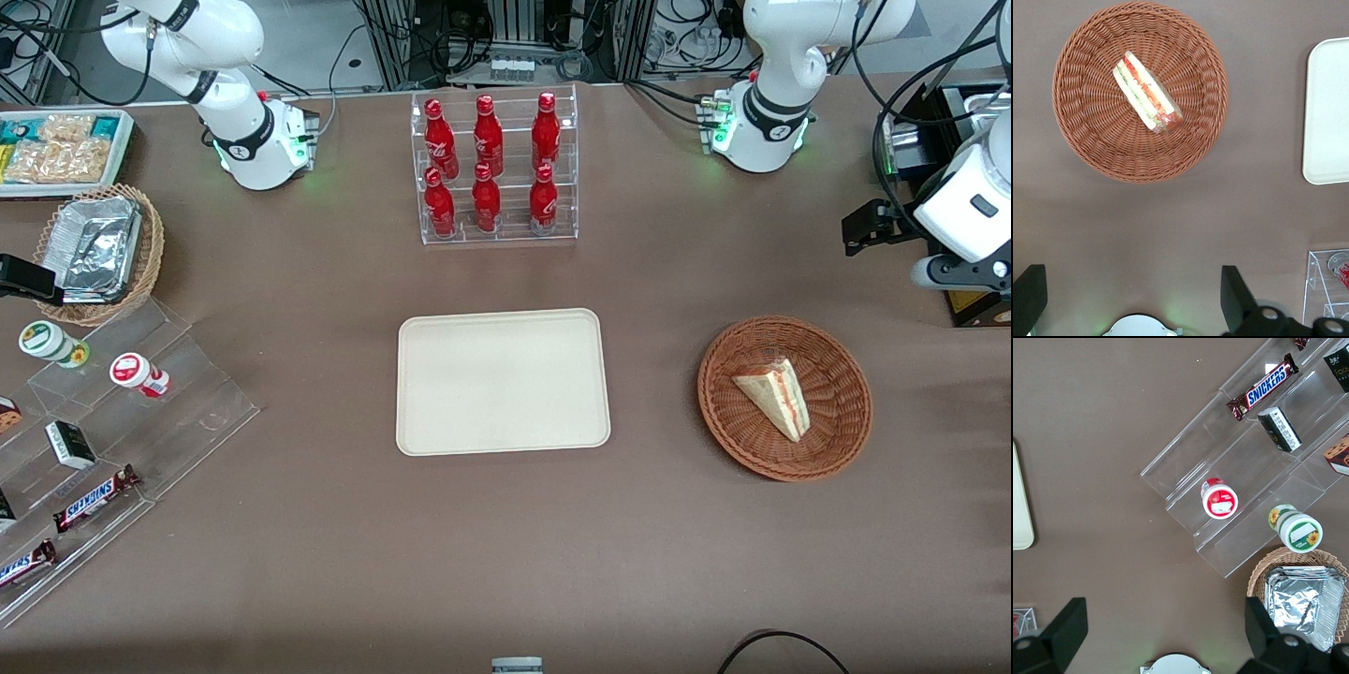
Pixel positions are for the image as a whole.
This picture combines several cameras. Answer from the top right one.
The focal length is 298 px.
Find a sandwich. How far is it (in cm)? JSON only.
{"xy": [1146, 91], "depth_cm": 44.8}
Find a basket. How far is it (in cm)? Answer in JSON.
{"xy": [1076, 125], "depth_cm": 53.1}
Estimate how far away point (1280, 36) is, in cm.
50.9
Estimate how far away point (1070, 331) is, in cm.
73.2
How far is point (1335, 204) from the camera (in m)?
0.61
